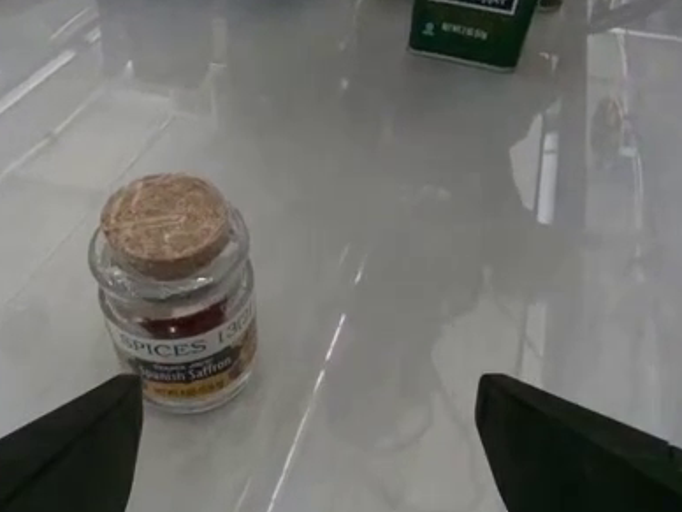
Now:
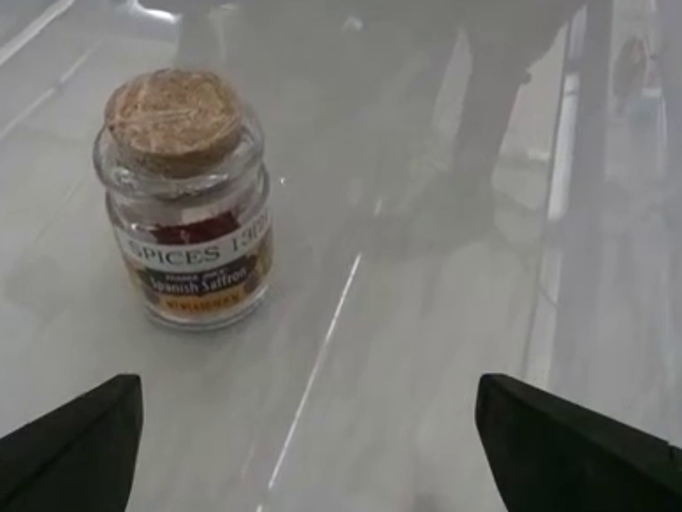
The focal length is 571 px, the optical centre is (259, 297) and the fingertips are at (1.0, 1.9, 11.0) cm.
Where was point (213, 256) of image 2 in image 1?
[200, 348]
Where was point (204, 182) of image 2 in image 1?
[192, 285]
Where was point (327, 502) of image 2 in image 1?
out of view
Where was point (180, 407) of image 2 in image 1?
[165, 487]
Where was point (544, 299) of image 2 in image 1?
[530, 353]
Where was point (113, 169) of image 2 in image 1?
[107, 269]
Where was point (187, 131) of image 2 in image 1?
[177, 237]
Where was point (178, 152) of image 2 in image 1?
[168, 257]
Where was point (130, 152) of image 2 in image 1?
[124, 256]
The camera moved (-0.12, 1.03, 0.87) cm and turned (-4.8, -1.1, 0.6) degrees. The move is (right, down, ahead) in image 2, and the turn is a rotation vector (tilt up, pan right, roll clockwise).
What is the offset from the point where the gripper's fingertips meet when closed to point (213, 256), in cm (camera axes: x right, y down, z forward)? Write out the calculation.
In image 1: (200, 348)
Lens distortion: small
With the camera's turn undone = (200, 348) rotated by (4.8, 1.1, -0.6) degrees = (212, 301)
Disparity in y = 301 − 256 = 45 px
Pixels from centre = 301 − 297 = 4 px
Depth = (focal length × move down − pixels from centre × move ahead) ÷ disparity = (571 × 1.03 − 4 × 0.87) ÷ 45 = (588.13 − 3.48) ÷ 45 = 584.65 ÷ 45 = 13.0 cm
Right of the camera = (x − centre x) × depth ÷ focal length = (213 − 259) × 13.0 ÷ 571 = -1.0 cm
Down from the camera = (y − centre y) × depth ÷ focal length = (256 − 297) × 13.0 ÷ 571 = -0.9 cm
From the fingertips = (right, down, depth) − fingertips = (-1.0, -0.9, 13.0) − (1.0, 1.9, 11.0) = (-2.0, -2.8, 2.0) cm
Would the fingertips close on that exact spot? no
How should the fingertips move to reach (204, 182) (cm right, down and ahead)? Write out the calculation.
In image 1: (192, 285)
Lens distortion: small
With the camera's turn undone = (192, 285) rotated by (4.8, 1.1, -0.6) degrees = (202, 238)
Disparity in y = 238 − 182 = 56 px
Pixels from centre = 238 − 297 = -59 px
Depth = (focal length × move down − pixels from centre × move ahead) ÷ disparity = (571 × 1.03 − (-59) × 0.87) ÷ 56 = (588.13 − (-51.33)) ÷ 56 = 639.46 ÷ 56 = 11.4 cm
Right of the camera = (x − centre x) × depth ÷ focal length = (204 − 259) × 11.4 ÷ 571 = -1.1 cm
Down from the camera = (y − centre y) × depth ÷ focal length = (182 − 297) × 11.4 ÷ 571 = -2.3 cm
From the fingertips = (right, down, depth) − fingertips = (-1.1, -2.3, 11.4) − (1.0, 1.9, 11.0) = (-2.1, -4.2, 0.4) cm
Would the fingertips close on that exact spot? no
